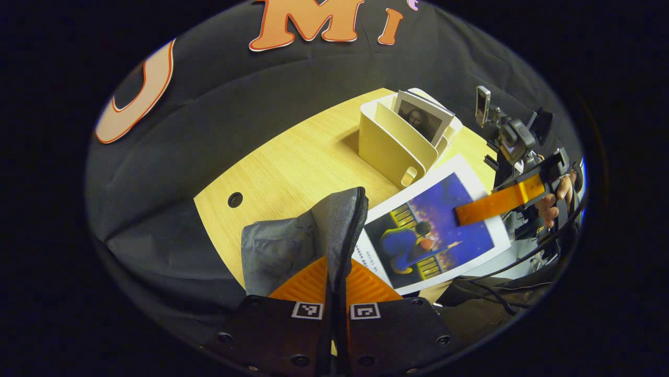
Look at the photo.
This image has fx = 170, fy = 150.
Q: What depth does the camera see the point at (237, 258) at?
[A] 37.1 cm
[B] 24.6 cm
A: A
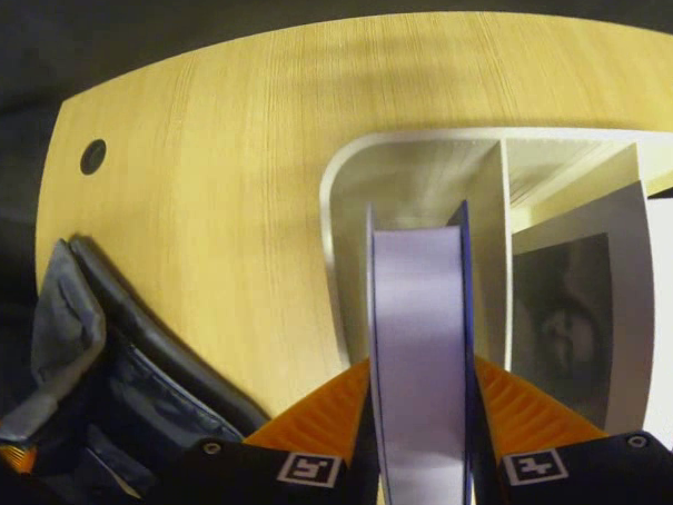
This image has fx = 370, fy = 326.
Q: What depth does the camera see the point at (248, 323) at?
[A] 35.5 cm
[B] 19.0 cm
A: A
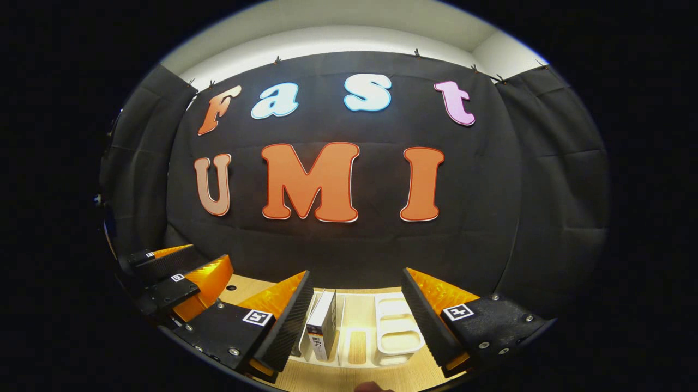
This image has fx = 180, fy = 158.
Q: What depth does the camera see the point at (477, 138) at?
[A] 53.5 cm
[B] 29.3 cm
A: A
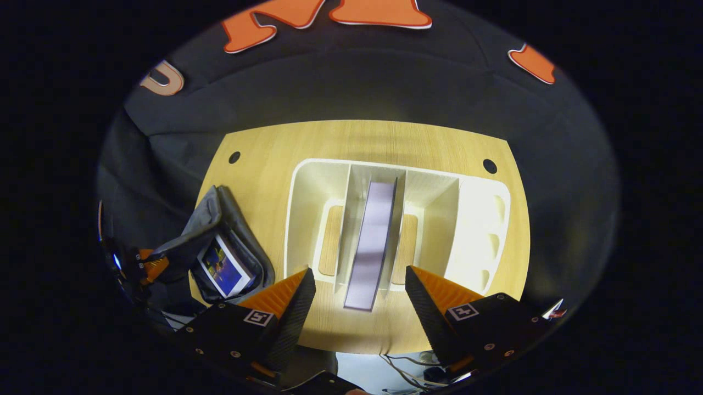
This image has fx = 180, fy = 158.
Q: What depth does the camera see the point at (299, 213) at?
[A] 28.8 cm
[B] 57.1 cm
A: A
